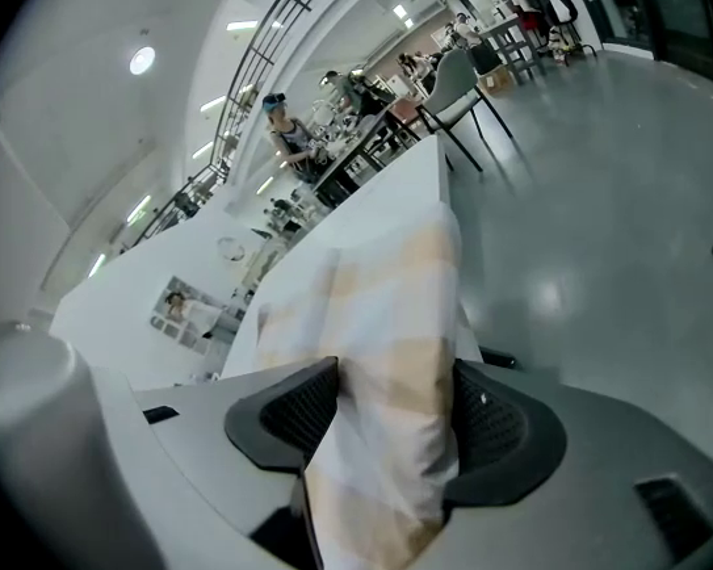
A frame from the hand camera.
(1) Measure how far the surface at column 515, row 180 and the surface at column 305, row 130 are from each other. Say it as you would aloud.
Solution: Seventy-five inches.
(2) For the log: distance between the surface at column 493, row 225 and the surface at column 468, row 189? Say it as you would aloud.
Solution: Eighteen inches.
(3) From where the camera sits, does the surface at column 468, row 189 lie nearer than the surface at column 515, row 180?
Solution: No.
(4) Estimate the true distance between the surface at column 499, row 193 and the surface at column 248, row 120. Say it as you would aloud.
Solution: Two hundred four inches.
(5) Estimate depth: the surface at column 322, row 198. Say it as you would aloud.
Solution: Sixty-one inches.
